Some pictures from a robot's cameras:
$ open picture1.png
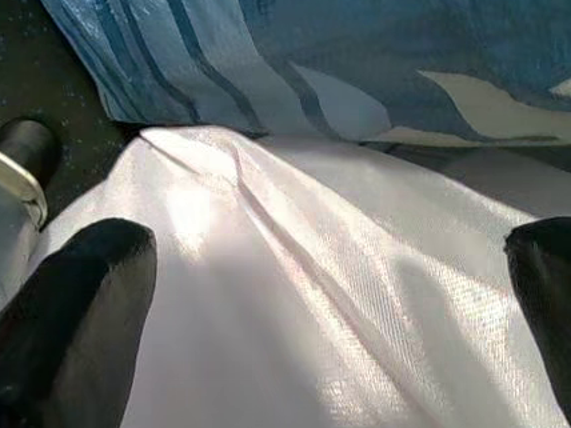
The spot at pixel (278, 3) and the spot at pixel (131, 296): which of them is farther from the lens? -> spot at pixel (278, 3)
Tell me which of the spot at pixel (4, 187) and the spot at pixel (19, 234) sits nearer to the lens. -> spot at pixel (19, 234)
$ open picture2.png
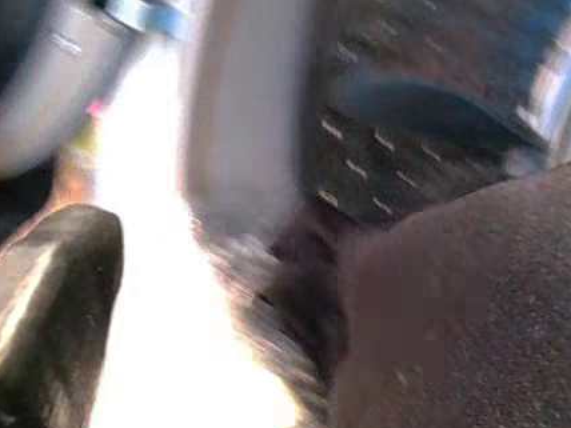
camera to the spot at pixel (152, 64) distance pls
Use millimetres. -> 299
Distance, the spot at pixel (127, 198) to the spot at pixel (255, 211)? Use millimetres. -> 79
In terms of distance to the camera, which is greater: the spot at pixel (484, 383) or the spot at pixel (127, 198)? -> spot at pixel (127, 198)
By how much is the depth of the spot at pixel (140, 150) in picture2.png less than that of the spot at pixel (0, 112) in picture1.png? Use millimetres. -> 197
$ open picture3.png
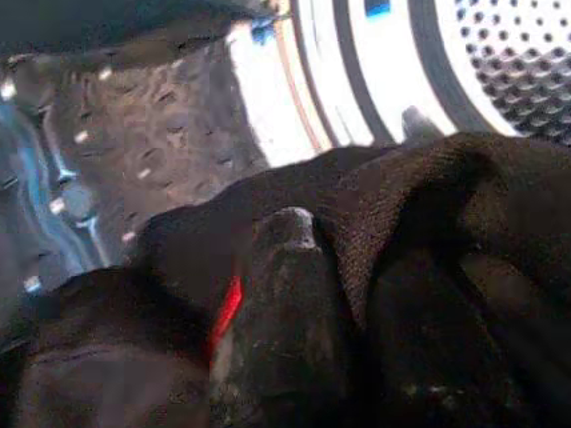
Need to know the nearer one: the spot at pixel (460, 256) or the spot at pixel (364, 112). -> spot at pixel (460, 256)
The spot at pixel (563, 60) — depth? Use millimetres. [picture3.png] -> 413
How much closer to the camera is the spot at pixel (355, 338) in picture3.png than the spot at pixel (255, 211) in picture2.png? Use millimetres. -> 248
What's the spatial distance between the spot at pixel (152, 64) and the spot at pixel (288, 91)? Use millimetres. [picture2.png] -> 78
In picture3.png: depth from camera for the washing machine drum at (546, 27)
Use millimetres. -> 414
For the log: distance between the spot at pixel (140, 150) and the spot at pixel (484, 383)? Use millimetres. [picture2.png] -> 270
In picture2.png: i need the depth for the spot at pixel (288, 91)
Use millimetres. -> 314
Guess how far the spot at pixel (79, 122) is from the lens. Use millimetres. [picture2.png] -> 305
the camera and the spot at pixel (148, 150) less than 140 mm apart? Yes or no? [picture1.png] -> No
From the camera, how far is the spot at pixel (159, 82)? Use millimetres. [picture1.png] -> 302
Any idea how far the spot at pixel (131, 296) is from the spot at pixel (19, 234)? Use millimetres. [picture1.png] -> 163
